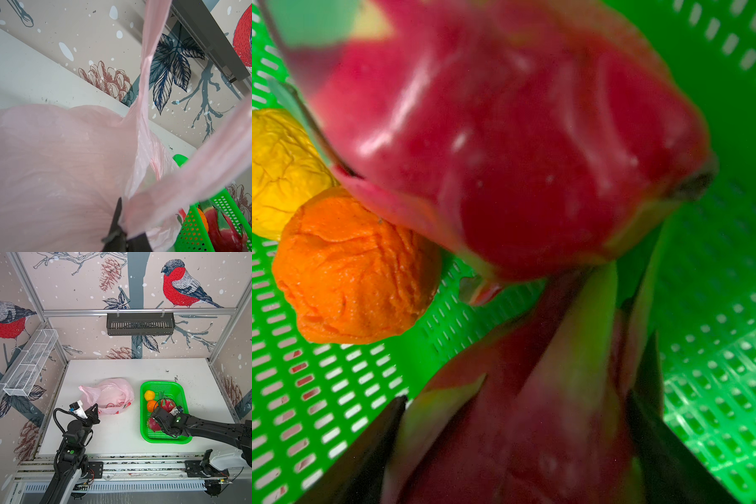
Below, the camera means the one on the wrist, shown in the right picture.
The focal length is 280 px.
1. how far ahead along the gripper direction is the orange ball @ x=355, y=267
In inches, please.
Roughly 1.4in.
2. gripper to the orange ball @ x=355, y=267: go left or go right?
Confirmed: left.
